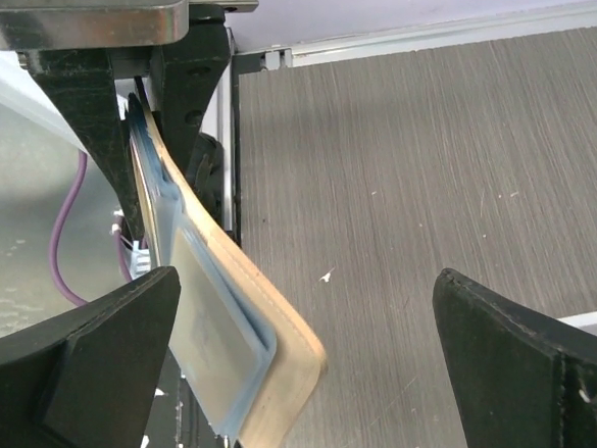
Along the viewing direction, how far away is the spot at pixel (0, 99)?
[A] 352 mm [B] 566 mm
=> A
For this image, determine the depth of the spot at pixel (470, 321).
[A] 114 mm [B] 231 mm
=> A
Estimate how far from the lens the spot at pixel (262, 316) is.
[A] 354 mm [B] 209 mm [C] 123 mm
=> C
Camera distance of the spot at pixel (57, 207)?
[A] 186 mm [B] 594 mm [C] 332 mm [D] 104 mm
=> B
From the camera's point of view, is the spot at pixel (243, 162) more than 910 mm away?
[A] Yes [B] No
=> B
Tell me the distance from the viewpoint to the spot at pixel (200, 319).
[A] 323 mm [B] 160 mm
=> B
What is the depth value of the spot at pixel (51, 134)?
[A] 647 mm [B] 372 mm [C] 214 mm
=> A
